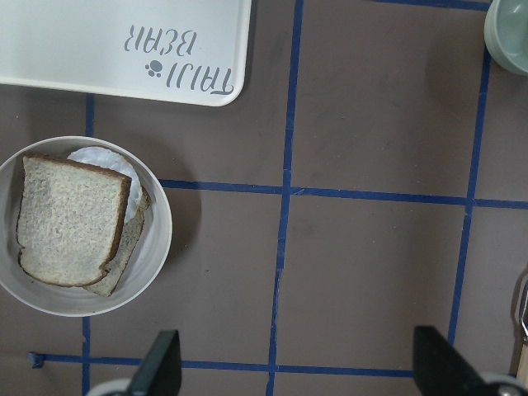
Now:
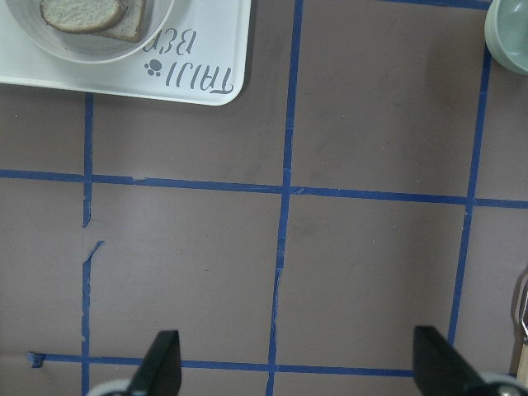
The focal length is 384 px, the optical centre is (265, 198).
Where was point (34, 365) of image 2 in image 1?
[34, 366]
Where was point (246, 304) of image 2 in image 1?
[246, 305]
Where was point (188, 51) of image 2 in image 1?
[188, 52]
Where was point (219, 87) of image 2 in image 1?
[220, 88]
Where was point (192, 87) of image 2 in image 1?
[192, 88]
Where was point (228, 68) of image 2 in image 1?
[229, 69]
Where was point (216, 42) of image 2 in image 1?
[216, 43]
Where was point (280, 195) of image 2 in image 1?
[280, 196]
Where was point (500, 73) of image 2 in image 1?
[499, 73]
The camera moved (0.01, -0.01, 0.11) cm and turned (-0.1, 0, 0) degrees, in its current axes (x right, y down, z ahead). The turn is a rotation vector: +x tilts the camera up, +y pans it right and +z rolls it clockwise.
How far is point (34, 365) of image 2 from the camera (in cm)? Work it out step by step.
Match in image 1: (34, 366)
Lens distortion: small
With the camera's turn undone = (34, 366) rotated by (0.1, 0, 0) degrees = (34, 365)
Shift in x = 34 - 34 = 0 px, too small to triangulate
Depth by eye ≈ 49.5 cm
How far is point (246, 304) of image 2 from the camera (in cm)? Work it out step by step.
Match in image 1: (246, 305)
Lens distortion: small
With the camera's turn undone = (246, 305) rotated by (0.1, 0, 0) degrees = (246, 304)
Shift in x = 246 - 246 = 0 px, too small to triangulate
Depth by eye ≈ 49.8 cm
